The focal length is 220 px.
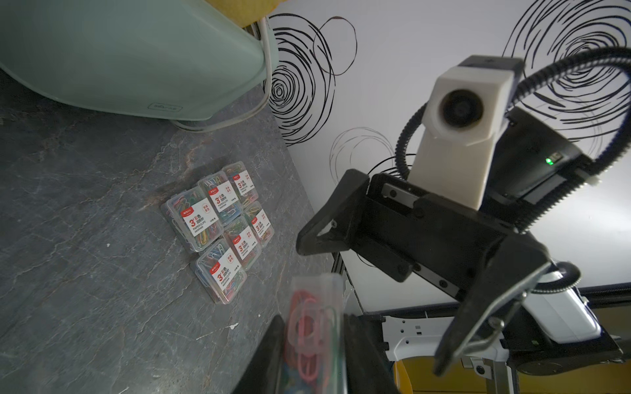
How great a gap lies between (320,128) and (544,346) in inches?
24.02

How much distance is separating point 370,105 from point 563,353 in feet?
1.864

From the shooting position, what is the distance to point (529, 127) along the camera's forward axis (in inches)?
6.44

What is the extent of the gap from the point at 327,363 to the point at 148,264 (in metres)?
0.247

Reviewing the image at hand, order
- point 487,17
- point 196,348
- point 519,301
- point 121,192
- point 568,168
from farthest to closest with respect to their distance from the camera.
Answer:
1. point 487,17
2. point 196,348
3. point 121,192
4. point 568,168
5. point 519,301

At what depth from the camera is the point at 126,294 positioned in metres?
0.215

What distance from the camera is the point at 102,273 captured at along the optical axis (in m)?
0.203

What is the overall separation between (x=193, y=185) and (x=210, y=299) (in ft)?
0.493

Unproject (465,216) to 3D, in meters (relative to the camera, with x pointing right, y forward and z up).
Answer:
(0.096, 0.138, -0.010)

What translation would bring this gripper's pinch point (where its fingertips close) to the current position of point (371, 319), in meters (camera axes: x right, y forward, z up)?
(0.122, 0.365, -0.185)

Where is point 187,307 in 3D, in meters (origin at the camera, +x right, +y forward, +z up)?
(-0.150, 0.263, -0.120)

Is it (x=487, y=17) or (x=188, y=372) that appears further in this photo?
(x=487, y=17)

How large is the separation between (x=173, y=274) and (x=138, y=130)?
0.555 feet

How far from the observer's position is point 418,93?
0.565 metres

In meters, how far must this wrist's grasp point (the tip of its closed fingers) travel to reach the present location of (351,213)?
0.095

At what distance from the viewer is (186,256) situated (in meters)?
0.279

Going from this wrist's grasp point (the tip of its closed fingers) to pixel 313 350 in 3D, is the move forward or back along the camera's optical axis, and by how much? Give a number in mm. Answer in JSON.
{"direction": "back", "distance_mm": 17}

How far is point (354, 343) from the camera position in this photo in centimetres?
7.3

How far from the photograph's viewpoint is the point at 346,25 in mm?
559

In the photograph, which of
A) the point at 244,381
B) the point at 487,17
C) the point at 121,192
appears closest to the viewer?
the point at 244,381

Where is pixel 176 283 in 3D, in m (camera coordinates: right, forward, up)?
(-0.161, 0.260, -0.093)

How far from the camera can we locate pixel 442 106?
129 millimetres

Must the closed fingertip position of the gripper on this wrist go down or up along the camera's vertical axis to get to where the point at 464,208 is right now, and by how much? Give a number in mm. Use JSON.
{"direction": "up", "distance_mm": 45}

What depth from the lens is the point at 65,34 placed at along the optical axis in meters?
0.156

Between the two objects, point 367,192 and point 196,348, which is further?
point 196,348

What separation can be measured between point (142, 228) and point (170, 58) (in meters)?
0.167

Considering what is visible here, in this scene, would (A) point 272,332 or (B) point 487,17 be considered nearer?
(A) point 272,332
